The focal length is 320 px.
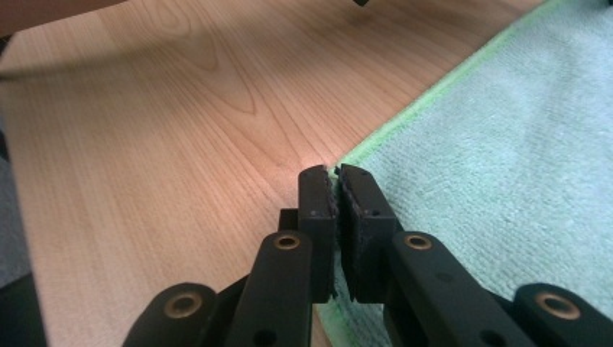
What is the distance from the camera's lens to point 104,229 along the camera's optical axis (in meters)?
0.117

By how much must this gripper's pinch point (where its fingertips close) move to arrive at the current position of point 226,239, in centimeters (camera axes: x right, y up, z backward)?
(-3.8, -1.7, -0.1)

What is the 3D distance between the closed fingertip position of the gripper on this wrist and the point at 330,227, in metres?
0.037

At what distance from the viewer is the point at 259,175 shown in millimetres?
128

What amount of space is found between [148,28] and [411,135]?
0.168 metres

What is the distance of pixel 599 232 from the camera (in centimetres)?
10.3

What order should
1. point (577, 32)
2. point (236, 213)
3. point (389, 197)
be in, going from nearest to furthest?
point (389, 197), point (236, 213), point (577, 32)

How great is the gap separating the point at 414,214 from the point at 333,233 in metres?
0.031

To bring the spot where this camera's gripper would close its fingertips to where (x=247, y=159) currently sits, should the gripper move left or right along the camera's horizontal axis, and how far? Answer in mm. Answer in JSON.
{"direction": "left", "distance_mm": 33}

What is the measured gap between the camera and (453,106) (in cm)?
13.1

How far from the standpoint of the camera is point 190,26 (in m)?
0.187

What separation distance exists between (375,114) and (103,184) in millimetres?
120

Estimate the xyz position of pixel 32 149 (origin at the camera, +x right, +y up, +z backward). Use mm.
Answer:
(-123, 10, -140)

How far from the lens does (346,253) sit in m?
0.084

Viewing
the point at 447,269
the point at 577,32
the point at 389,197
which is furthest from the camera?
the point at 577,32

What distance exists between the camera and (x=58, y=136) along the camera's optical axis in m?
0.143

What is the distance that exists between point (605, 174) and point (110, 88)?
0.683 ft

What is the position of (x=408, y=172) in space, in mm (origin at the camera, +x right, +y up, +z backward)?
(34, 0, -104)

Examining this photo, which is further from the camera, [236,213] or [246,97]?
[246,97]

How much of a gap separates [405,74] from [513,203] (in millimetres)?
87

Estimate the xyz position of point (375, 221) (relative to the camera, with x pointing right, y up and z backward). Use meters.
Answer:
(0.016, -0.011, -0.073)

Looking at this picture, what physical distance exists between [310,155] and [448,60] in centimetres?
9.3

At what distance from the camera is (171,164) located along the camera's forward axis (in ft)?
0.436

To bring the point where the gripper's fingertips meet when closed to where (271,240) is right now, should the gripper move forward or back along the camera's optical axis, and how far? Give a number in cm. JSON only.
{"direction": "back", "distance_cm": 4.1}

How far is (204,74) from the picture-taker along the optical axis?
0.534 feet

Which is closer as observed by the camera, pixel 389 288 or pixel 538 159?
pixel 389 288

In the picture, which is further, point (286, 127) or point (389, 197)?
point (286, 127)
